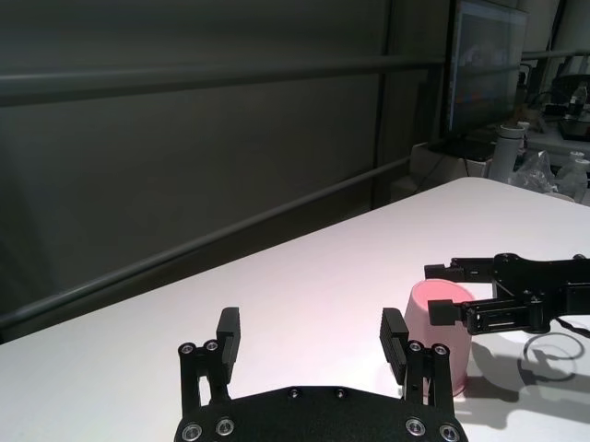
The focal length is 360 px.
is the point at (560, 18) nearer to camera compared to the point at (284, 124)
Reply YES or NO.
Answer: NO
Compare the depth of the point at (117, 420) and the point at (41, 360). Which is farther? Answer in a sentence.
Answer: I think the point at (41, 360).
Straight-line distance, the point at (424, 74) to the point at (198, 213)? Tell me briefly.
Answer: Estimated: 96.2 cm.
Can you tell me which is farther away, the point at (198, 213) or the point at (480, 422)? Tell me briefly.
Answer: the point at (198, 213)
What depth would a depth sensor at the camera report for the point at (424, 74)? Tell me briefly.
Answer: Maybe 132.0 cm.
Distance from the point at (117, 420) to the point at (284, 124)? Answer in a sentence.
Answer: I'd say 96.0 cm.
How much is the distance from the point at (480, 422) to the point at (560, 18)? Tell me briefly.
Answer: About 361.9 cm.
